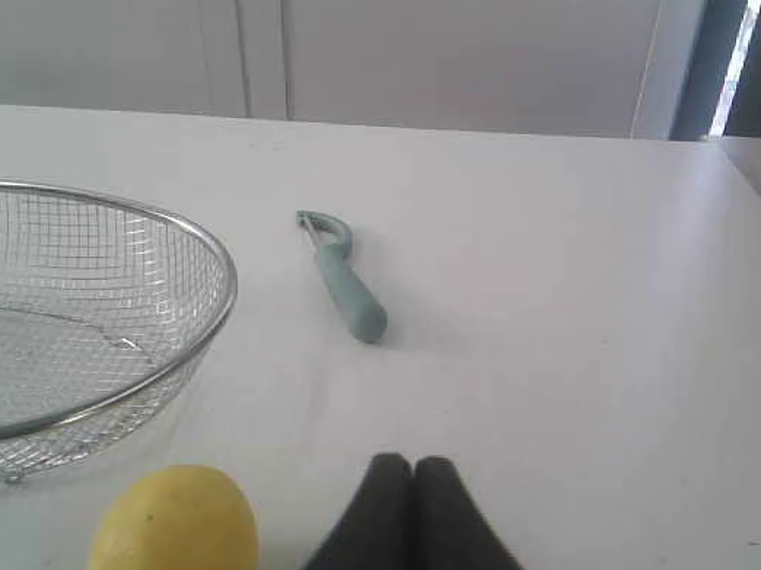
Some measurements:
From the camera's view, which side of the pale teal peeler faces away from the lemon, right or left, so a sideways reach there won't hit the lemon?
right
Were both items moved onto the same ray from the camera without changing their distances, which would be the occluder, the pale teal peeler or the lemon?
the lemon
Turned a quarter turn clockwise, would the pale teal peeler sit above the lemon in the picture?
no
If the pale teal peeler were perfectly sharp in this shot, would any blur on the lemon come from it being in front of the focus or behind the focus?
in front of the focus
